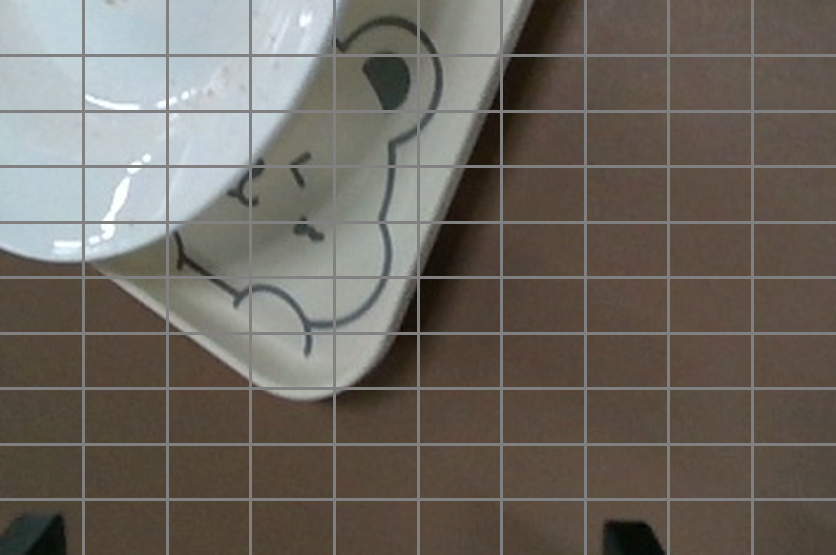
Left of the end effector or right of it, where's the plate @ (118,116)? Left.
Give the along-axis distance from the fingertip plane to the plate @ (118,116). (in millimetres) Approx. 142 mm.
